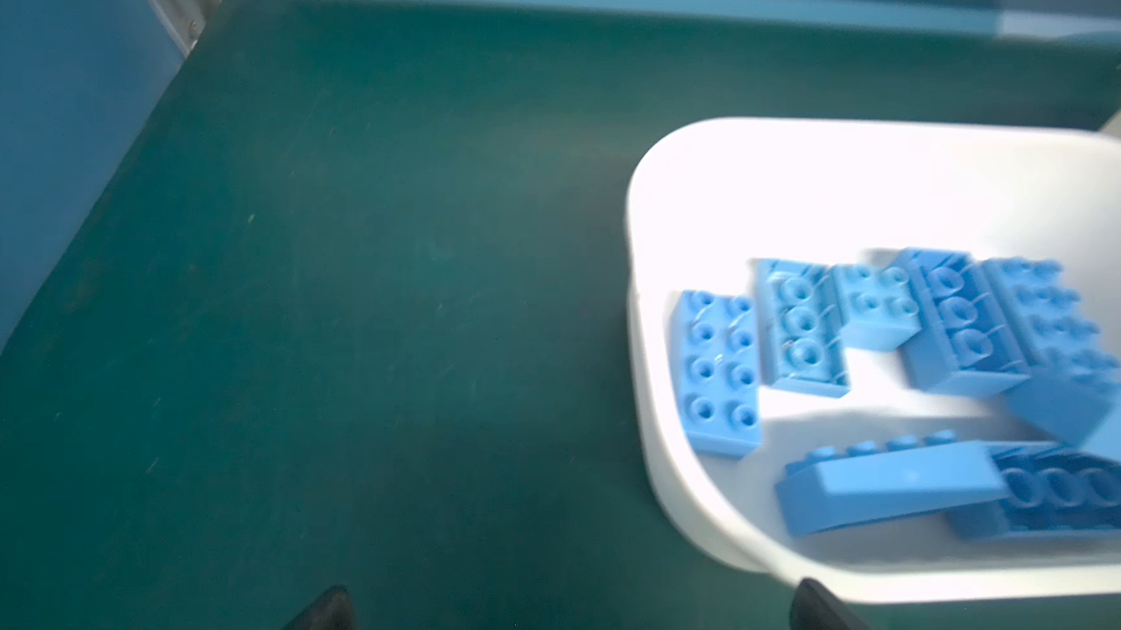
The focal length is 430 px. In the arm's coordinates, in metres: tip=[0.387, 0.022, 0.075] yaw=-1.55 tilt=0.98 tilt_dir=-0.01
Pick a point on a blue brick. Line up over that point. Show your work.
Blue brick: at (800, 319)
Going straight down, the gripper lands at: (558, 600)
Error right in the image ≈ 0.109 m
Error up in the image ≈ 0.104 m
Image right, in the arm's axes = (cos(yaw), sin(yaw)) = (cos(-1.55), sin(-1.55)) = (0.021, -1.000)
Image up, in the arm's axes = (-sin(yaw), cos(yaw)) = (1.000, 0.021)
Move = error right × image right + error up × image up = 0.109 × (0.021, -1.000) + 0.104 × (1.000, 0.021) = (0.106, -0.107) m
Target = tip + move = (0.387, 0.022) + (0.106, -0.107) = (0.493, -0.085) m
Length of the move = √(0.106² + (-0.107)²) = 0.151 m
Lined up before the move (within 0.02 m)? 0.151 ≥ 0.02, so no
